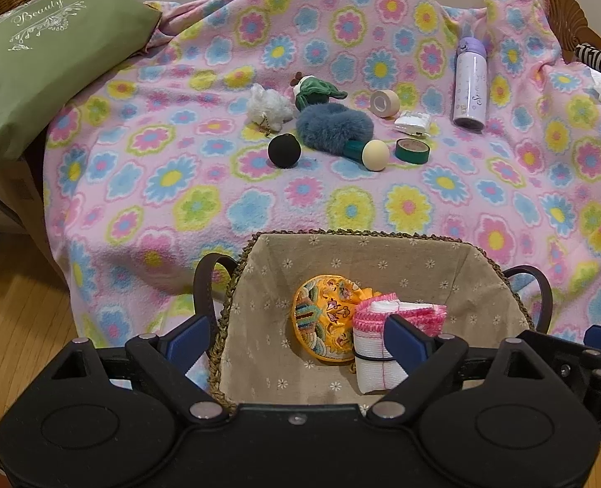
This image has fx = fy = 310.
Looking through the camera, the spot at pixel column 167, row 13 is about 47.2 cm away.
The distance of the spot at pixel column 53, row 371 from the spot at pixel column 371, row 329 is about 20.4 cm.
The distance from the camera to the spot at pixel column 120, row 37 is 38.7 cm.
